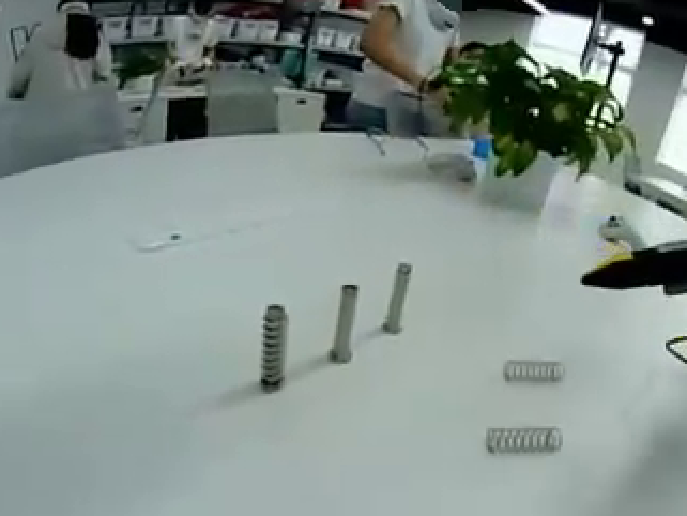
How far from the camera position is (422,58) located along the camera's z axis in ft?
4.870

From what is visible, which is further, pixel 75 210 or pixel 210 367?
pixel 75 210

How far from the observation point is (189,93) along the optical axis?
2783 millimetres

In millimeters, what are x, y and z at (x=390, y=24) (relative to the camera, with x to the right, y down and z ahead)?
(117, -818, 1423)

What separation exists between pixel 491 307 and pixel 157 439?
336 mm

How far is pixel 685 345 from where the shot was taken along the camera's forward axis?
1.435 ft

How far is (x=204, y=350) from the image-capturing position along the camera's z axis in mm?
324

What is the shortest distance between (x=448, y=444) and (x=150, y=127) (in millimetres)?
2809

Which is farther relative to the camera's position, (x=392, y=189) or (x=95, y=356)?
(x=392, y=189)

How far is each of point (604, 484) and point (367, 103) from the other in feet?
5.022

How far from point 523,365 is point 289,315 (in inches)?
7.74

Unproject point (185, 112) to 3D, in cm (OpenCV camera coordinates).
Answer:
(-104.4, -98.3, 274.4)

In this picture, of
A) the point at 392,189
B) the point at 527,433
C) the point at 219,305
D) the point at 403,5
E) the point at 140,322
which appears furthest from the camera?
the point at 403,5

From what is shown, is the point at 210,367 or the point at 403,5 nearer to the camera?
the point at 210,367

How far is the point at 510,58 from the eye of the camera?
799 mm

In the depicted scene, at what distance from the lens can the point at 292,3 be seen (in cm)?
387.3

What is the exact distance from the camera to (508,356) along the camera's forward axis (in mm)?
359

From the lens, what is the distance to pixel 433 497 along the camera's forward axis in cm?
21.8

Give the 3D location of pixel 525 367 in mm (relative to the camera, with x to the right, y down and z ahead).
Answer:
(144, 84, 331)

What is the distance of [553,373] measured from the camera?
33.3 centimetres

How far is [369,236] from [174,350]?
31.2 cm

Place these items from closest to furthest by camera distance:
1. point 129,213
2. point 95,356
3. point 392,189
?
point 95,356 < point 129,213 < point 392,189

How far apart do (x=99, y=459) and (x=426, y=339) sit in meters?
0.266
